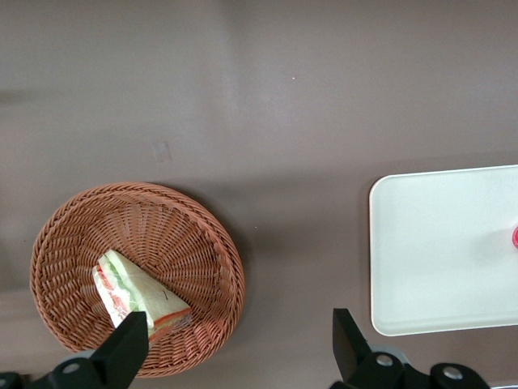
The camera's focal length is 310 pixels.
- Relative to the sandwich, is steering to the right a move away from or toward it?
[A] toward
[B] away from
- B
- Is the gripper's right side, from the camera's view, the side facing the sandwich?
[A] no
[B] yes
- A
